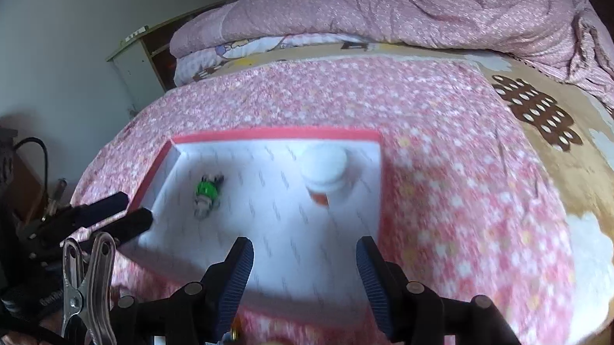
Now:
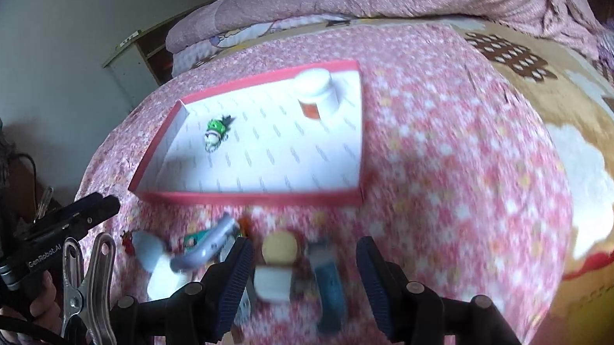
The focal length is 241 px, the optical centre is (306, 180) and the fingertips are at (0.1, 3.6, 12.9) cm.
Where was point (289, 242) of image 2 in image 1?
out of view
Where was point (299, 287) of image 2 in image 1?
out of view
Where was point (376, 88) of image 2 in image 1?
[399, 166]
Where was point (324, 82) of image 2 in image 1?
[338, 171]
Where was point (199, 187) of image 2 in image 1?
[187, 263]
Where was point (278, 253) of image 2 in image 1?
out of view
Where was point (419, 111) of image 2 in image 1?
[444, 212]
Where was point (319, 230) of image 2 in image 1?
[315, 344]
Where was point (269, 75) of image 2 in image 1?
[272, 130]
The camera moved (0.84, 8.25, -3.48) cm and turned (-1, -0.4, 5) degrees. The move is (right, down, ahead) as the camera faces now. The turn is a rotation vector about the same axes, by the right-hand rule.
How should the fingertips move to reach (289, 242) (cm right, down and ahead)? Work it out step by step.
Match in image 1: out of view, so can't triangulate
Depth by eye ≈ 18.2 cm
Right of the camera = (x − centre x) × depth / focal length = (289 − 306) × 18.2 / 241 = -1.3 cm
Down from the camera = (y − centre y) × depth / focal length = (242 − 180) × 18.2 / 241 = 4.7 cm
Offset = (right, down, depth) − fingertips = (-1.3, 4.7, 18.2) − (0.1, 3.6, 12.9) = (-1.4, 1.1, 5.3) cm
Between the fingers? no
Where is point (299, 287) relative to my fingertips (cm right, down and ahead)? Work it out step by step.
Match in image 1: out of view, so can't triangulate
Depth by eye ≈ 16.3 cm
Right of the camera ≈ -0.5 cm
Down from the camera ≈ 7.8 cm
Offset = (right, down, depth) − fingertips = (-0.5, 7.8, 16.3) − (0.1, 3.6, 12.9) = (-0.6, 4.2, 3.4) cm
Between the fingers? no
